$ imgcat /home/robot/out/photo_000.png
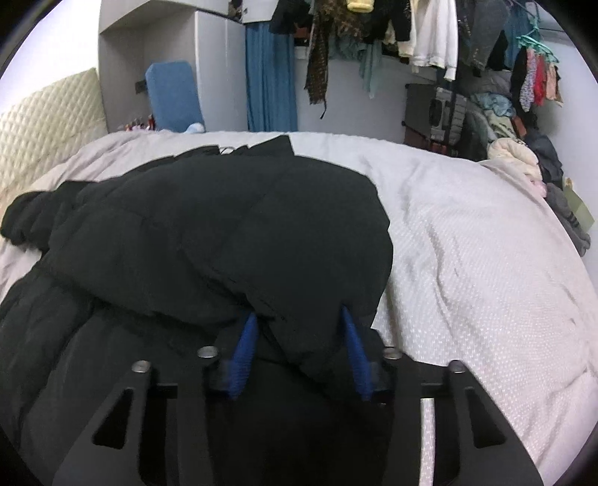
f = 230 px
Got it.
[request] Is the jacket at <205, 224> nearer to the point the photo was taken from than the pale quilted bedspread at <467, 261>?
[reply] Yes
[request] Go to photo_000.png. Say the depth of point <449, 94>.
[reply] ~37.6 inches
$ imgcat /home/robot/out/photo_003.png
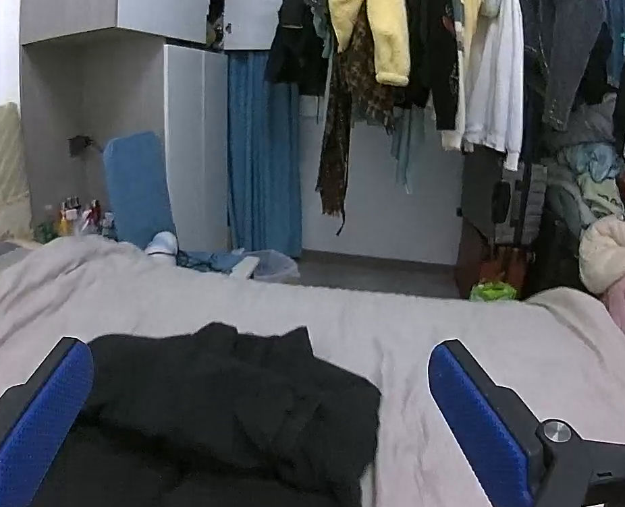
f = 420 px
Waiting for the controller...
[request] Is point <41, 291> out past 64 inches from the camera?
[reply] No
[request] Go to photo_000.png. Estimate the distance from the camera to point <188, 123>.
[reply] ~37.5 inches
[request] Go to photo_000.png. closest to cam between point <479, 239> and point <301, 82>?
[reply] Point <479, 239>
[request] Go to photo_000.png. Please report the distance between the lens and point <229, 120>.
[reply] ~56.4 inches
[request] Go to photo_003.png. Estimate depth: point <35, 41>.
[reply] ~41.9 inches
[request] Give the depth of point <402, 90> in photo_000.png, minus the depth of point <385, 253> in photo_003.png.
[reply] -42.7 inches
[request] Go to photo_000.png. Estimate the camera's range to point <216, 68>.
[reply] ~41.3 inches
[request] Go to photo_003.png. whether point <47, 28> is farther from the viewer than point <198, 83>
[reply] No
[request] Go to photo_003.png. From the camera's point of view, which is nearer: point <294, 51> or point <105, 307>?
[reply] Point <105, 307>
